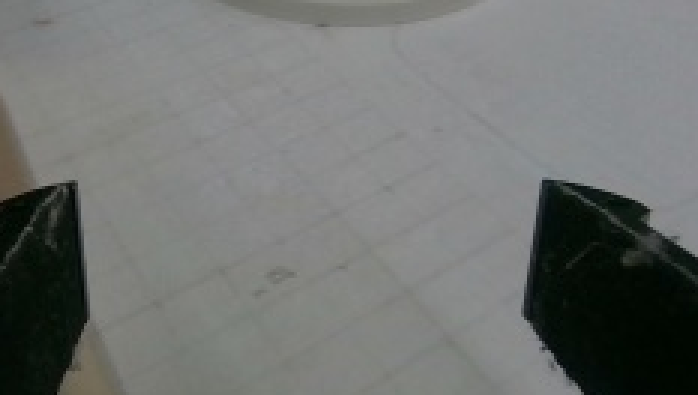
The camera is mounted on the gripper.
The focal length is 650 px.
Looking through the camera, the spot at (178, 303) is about 20 cm away.
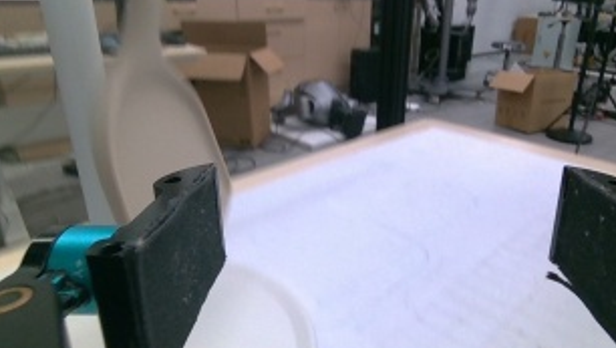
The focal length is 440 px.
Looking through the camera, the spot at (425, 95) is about 367 cm away.
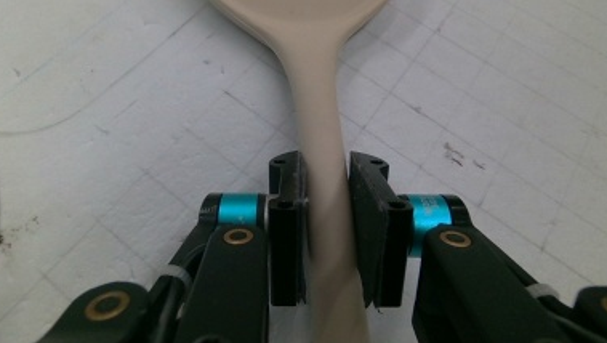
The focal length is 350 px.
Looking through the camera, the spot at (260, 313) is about 5 cm away.
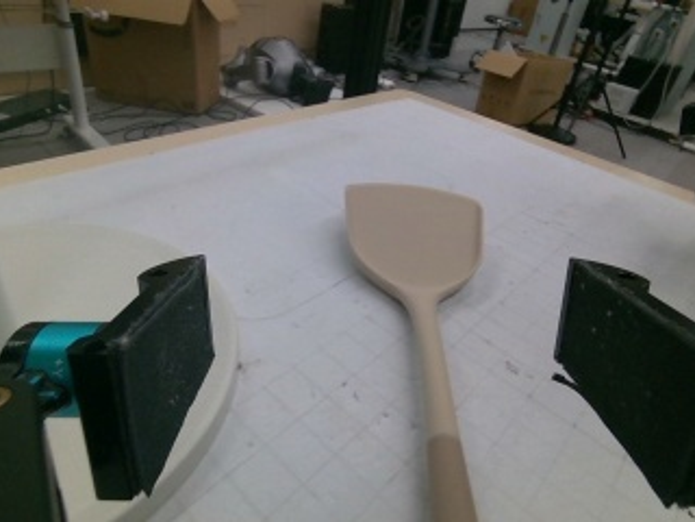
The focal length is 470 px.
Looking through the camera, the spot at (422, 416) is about 23 cm away.
